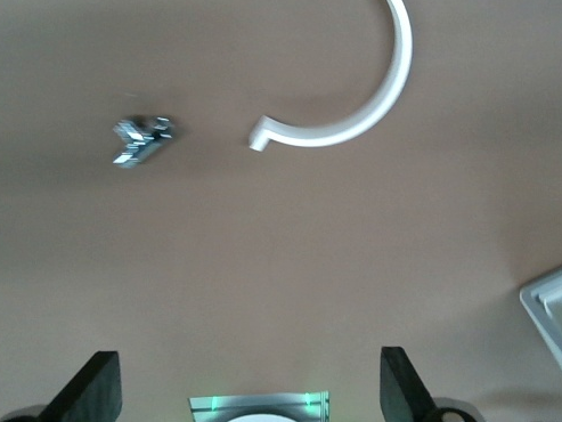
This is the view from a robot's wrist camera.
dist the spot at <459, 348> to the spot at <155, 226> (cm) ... 41.5
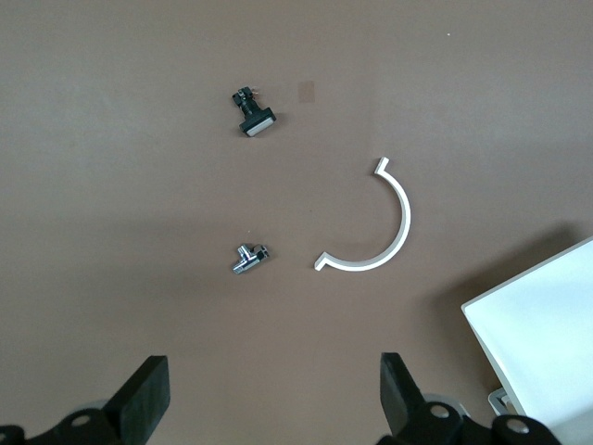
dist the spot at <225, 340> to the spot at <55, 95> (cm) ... 45.7
